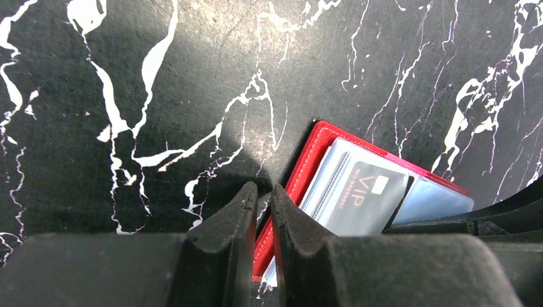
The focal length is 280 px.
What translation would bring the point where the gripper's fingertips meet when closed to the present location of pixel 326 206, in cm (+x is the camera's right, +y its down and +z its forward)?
(3.6, 1.1, 0.5)

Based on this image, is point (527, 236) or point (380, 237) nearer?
point (380, 237)

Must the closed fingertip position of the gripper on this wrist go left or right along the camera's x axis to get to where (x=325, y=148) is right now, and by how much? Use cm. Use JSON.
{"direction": "right", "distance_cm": 3.5}

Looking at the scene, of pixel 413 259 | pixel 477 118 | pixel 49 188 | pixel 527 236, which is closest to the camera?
pixel 413 259

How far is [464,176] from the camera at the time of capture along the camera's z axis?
21.4 centimetres

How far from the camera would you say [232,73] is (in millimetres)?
126

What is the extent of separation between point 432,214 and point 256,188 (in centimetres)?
13.7

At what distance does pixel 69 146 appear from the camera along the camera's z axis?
0.371 ft

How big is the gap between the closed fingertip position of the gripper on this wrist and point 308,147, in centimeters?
3.4

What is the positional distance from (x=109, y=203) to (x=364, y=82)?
0.143 meters

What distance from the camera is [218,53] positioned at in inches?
4.76

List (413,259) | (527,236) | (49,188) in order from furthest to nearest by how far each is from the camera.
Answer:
1. (527,236)
2. (49,188)
3. (413,259)

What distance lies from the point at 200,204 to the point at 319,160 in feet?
0.224

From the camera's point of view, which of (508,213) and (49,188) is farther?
(508,213)

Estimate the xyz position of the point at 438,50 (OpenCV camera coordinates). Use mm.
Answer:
(102, -63, 163)

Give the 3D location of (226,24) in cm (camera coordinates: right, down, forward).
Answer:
(-1.7, -5.7, 11.8)

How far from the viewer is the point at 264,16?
0.122 meters

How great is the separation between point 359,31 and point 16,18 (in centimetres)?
14.2

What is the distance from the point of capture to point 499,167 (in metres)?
0.226

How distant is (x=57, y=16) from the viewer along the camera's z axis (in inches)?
3.85

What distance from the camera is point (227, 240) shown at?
0.074 m

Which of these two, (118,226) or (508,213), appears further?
(508,213)

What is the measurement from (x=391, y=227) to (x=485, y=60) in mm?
125

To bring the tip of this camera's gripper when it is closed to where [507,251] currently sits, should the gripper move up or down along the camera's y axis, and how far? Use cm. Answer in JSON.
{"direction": "down", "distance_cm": 3.1}

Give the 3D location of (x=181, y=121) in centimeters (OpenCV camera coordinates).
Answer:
(-3.8, -1.6, 12.5)

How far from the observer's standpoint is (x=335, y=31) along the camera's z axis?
13.6cm
